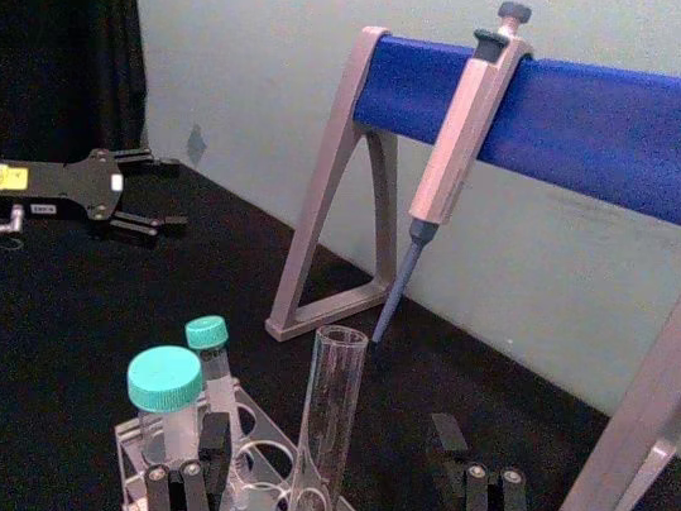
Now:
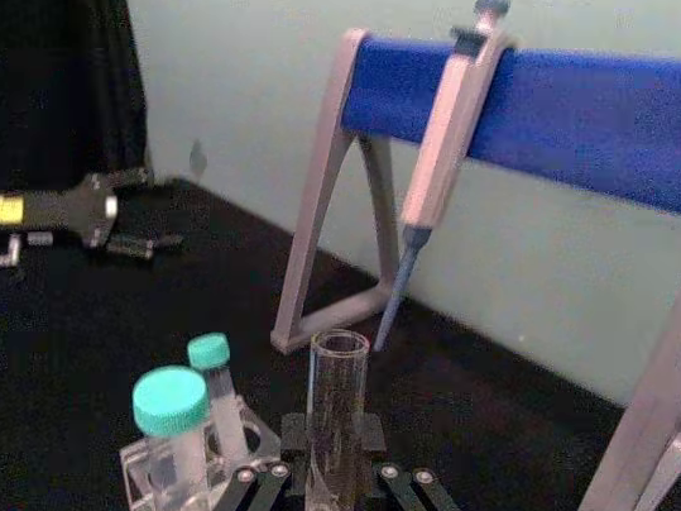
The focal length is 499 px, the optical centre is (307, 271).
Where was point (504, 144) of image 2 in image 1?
[516, 149]
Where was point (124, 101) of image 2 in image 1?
[127, 80]
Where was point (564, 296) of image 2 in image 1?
[555, 303]
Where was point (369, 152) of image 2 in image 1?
[376, 149]
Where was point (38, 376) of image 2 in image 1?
[32, 348]
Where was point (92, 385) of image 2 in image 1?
[87, 360]
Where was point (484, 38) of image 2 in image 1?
[505, 43]
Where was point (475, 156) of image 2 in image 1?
[486, 158]
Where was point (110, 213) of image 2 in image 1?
[115, 189]
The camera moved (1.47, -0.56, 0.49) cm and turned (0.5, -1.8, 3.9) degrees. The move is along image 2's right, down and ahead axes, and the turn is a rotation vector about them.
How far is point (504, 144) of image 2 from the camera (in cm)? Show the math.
Same point in image 1: (516, 149)
Lens distortion: small
With the camera's turn undone = (516, 149) rotated by (-0.5, 1.8, -3.9) degrees = (525, 137)
Shift in x = 525 - 504 = 21 px
Pixels from centre = 525 - 307 = 218 px
Depth = (focal length × move right - pixels from centre × move ahead) / shift = (499 × 1.47 - 218 × 0.49) / 21 = (733.53 - 106.82) / 21 = 626.71 / 21 = 29.8 cm
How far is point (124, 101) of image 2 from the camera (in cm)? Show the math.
Same point in image 1: (127, 80)
Lens distortion: small
With the camera's turn undone = (127, 80) rotated by (-0.5, 1.8, -3.9) degrees = (133, 99)
Shift in x = 133 - 124 = 9 px, too small to triangulate
Depth by eye ≈ 92.4 cm
